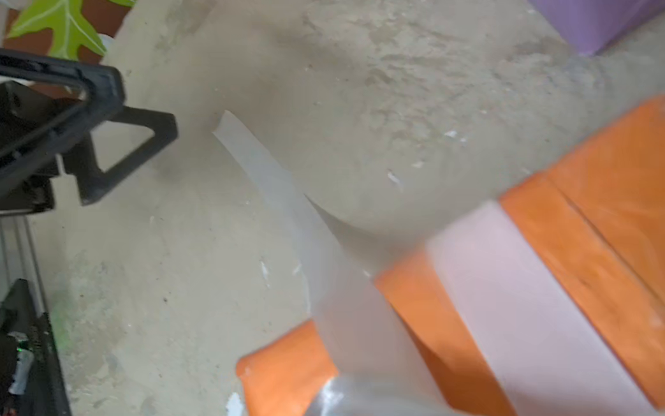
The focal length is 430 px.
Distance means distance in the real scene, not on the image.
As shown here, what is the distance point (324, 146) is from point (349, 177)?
0.029 meters

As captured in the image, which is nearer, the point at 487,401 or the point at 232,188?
the point at 487,401

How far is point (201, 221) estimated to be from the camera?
295 millimetres

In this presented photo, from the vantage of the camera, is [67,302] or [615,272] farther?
[67,302]

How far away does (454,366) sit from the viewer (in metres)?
0.109

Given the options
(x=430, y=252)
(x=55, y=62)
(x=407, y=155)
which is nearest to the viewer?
(x=430, y=252)

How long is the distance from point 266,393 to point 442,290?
0.198 feet

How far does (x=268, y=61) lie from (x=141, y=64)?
0.201 meters

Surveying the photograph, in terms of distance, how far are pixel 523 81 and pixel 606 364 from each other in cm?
14.6

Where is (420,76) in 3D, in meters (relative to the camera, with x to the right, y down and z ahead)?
(0.044, -0.065, 0.241)

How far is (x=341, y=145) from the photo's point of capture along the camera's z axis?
254mm

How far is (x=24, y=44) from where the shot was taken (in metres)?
0.478

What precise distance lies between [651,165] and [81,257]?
40.3 centimetres

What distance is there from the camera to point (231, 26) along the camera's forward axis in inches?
14.10

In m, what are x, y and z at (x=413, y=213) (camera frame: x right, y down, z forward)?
(0.036, 0.002, 0.218)

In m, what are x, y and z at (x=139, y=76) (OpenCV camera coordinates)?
(-0.205, -0.131, 0.424)

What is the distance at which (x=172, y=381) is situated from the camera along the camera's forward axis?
10.21 inches

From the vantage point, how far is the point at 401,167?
9.02 inches

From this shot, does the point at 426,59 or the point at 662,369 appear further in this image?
the point at 426,59

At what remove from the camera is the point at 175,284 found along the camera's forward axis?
28.7 cm

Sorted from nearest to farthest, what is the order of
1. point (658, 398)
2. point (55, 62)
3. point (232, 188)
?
point (658, 398) → point (55, 62) → point (232, 188)

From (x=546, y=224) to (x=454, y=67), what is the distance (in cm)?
14.1

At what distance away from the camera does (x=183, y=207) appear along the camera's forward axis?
31.1cm
